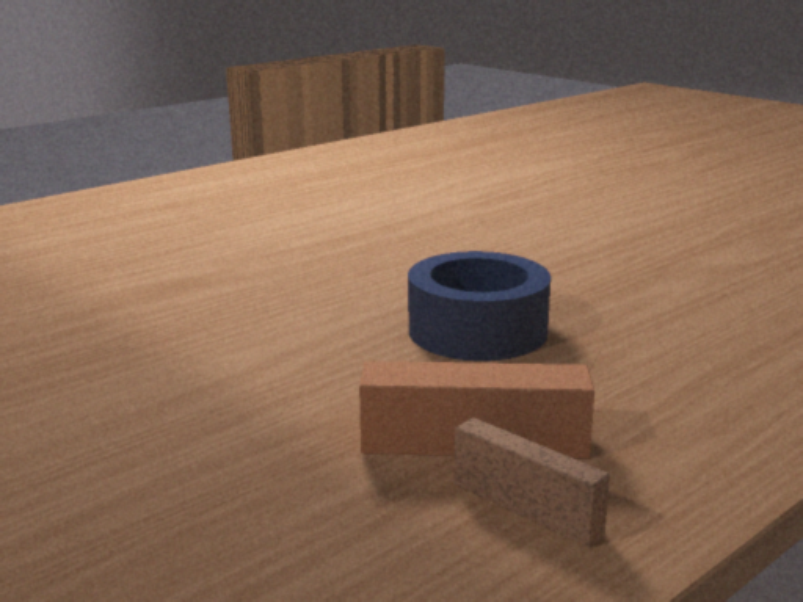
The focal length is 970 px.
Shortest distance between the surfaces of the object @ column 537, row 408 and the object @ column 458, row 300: 4 inches
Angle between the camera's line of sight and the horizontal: 22°
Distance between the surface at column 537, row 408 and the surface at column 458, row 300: 6 inches
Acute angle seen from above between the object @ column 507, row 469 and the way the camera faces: 48°
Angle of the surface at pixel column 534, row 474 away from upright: 0°
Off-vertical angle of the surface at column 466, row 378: 90°
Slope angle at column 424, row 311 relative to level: 90°
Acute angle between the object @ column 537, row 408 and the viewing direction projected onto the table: 87°
